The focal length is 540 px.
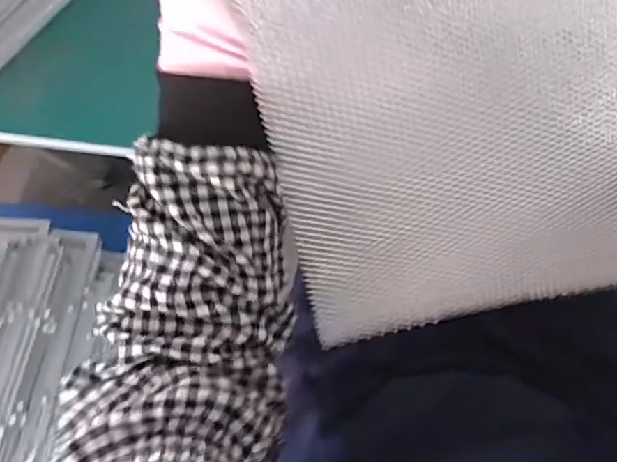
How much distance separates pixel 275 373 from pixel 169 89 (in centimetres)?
17.8

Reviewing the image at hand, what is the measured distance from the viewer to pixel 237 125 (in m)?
0.35

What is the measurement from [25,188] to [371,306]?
42.73 inches

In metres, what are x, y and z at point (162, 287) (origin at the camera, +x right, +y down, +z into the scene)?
(-0.073, 0.028, 0.309)

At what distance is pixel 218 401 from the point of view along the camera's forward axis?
0.30m

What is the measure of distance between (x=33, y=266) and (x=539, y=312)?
54.4cm

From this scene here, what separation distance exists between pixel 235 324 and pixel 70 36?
352 millimetres

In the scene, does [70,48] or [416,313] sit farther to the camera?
[70,48]

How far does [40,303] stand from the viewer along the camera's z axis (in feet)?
2.32

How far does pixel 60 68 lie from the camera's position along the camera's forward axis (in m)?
0.53

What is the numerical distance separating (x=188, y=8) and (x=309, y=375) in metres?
0.35

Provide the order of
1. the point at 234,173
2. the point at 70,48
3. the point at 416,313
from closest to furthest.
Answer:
the point at 234,173 < the point at 416,313 < the point at 70,48

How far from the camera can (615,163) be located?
0.34 m

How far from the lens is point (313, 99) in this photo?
1.055 ft

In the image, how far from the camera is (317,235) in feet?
1.25

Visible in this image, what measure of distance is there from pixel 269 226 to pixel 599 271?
250 millimetres

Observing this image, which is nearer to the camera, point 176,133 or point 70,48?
point 176,133

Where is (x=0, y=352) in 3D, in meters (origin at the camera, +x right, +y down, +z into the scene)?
(-0.309, 0.119, 0.647)

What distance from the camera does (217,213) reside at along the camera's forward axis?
0.32m

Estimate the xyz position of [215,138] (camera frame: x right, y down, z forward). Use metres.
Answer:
(-0.055, -0.059, 0.348)

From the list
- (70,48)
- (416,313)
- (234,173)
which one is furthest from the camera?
(70,48)

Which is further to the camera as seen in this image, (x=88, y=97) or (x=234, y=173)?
(x=88, y=97)

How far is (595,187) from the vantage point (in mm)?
358
